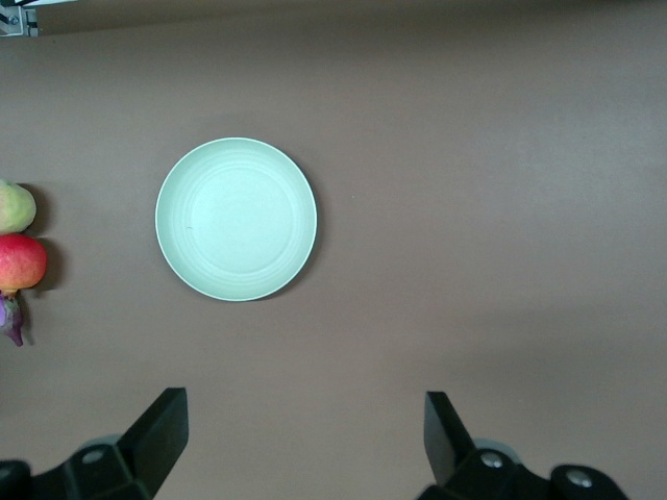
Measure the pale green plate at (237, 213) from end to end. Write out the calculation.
Real size ~ 22.7 cm
Edges: (236, 138), (236, 300)
Apparent size = 300 - 138 = 162 px
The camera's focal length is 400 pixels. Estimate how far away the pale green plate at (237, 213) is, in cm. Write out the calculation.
Depth = focal length * real size / apparent size = 400 * 22.7 / 162 = 56.0 cm
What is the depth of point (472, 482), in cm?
9.5
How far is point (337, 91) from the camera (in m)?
0.568
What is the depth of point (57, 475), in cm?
10.3
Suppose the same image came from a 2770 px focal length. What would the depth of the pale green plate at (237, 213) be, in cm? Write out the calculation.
Depth = focal length * real size / apparent size = 2770 * 22.7 / 162 = 388.1 cm
